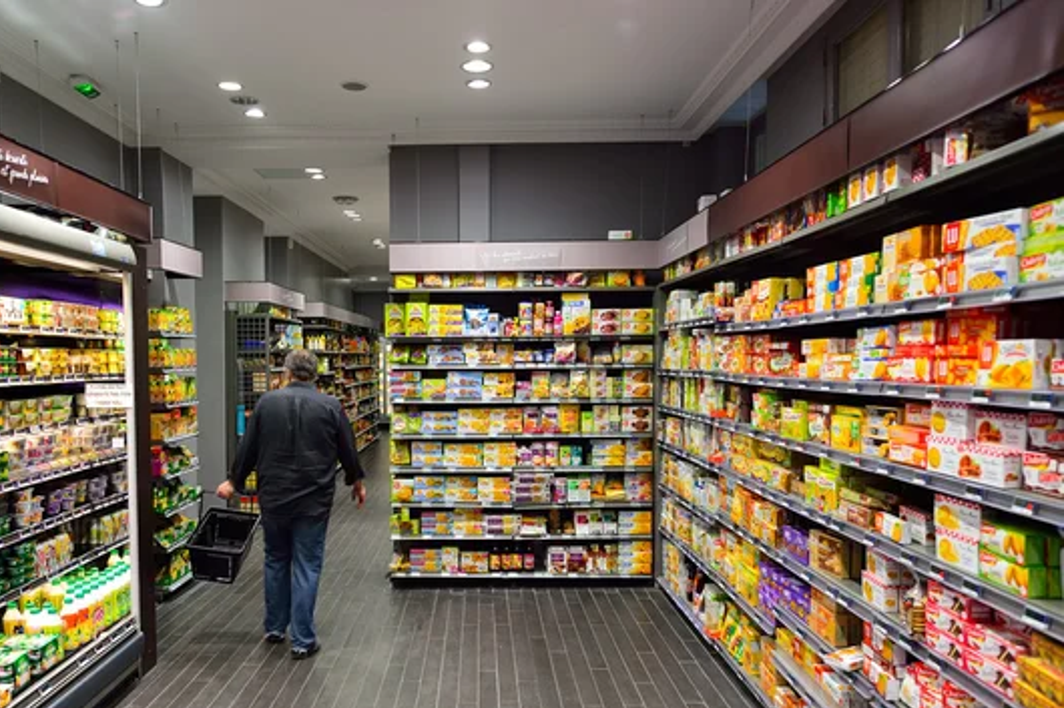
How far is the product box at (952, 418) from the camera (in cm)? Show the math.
Edge pixels: (929, 420), (974, 420)
Actual size: about 16.4 cm
Size in the image = 974 - 929 = 45 px
Focal length: about 710 px
Distance = focal length * actual size / size in the image = 710 * 16.4 / 45 = 258.8 cm
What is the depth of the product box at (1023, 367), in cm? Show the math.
Edge pixels: (990, 355), (1063, 357)
Actual size: about 23.2 cm
Size in the image = sqrt((1063 - 990)^2 + (357 - 355)^2) = 73 px
Distance = focal length * actual size / size in the image = 710 * 23.2 / 73 = 225.6 cm
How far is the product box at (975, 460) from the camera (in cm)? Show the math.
Edge pixels: (927, 454), (1021, 469)
Actual size: about 32.3 cm
Size in the image = sqrt((1021 - 927)^2 + (469 - 454)^2) = 95 px
Distance = focal length * actual size / size in the image = 710 * 32.3 / 95 = 241.4 cm
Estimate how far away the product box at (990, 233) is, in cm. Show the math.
Edge pixels: (941, 237), (1027, 224)
Actual size: about 28.5 cm
Size in the image = sqrt((1027 - 941)^2 + (237 - 224)^2) = 87 px
Distance = focal length * actual size / size in the image = 710 * 28.5 / 87 = 232.6 cm
